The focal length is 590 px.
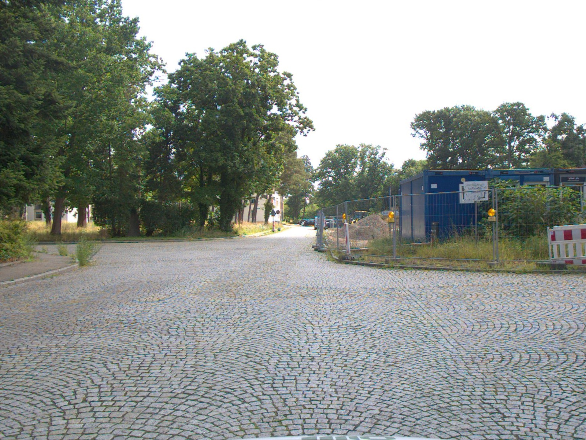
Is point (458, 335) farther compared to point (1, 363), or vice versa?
point (458, 335)

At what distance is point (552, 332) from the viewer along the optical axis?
7923mm

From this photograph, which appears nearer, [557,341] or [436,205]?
[557,341]

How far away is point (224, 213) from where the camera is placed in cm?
5722

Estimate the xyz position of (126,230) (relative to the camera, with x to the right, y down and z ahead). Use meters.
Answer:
(-14.12, 0.81, 50.71)

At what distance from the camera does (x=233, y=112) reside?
49495 mm

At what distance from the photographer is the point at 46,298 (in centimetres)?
1200

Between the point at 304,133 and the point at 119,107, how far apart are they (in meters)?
20.4

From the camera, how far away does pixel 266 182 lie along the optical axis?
2356 inches

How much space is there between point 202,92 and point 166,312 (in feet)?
150

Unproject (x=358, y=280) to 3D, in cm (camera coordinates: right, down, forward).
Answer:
(157, 138, 1424)

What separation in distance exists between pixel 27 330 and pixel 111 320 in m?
1.13

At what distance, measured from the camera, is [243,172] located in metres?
54.2

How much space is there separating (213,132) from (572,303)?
160ft

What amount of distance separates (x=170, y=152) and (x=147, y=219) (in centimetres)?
584

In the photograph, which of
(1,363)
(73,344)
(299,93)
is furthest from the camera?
(299,93)

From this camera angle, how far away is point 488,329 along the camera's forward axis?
817 centimetres

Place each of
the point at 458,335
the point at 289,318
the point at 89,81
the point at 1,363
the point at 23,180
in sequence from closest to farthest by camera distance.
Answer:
the point at 1,363
the point at 458,335
the point at 289,318
the point at 23,180
the point at 89,81

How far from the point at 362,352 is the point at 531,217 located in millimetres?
14486

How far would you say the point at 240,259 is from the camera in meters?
22.5

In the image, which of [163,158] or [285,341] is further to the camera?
[163,158]

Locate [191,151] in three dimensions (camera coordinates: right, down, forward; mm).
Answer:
(-10315, -6588, 60547)

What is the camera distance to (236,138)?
51.5 metres
